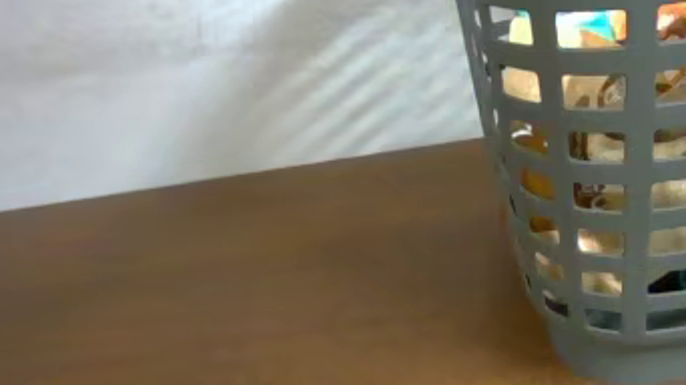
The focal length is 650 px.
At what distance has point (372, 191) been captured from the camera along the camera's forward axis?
56.6 cm

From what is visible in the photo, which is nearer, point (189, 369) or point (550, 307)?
point (550, 307)

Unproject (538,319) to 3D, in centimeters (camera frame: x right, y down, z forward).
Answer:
(11.5, 7.5, 36.9)

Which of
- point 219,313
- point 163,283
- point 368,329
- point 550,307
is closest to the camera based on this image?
point 550,307

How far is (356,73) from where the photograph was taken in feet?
1.991

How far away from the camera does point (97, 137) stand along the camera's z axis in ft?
2.138

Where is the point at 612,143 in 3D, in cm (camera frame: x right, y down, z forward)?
(10.2, -1.9, 23.5)

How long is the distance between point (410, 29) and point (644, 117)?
0.392 m

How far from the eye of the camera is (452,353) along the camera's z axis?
1.185 ft

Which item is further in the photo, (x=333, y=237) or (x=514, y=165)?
(x=333, y=237)

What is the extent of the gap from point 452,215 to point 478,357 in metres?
0.166

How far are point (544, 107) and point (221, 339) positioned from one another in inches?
10.65

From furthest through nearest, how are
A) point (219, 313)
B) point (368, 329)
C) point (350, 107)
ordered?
point (350, 107), point (219, 313), point (368, 329)

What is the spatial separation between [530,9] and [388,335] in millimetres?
230

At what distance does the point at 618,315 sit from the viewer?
28.6 cm

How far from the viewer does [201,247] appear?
0.539 m

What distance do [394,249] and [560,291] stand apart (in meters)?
0.195

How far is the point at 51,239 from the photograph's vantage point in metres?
0.612

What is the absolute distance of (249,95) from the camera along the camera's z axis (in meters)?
0.623

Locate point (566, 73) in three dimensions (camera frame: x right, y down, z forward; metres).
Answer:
(0.077, -0.041, 0.218)

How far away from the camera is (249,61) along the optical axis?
60.9 cm

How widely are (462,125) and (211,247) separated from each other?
25.8 cm

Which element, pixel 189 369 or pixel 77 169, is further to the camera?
pixel 77 169
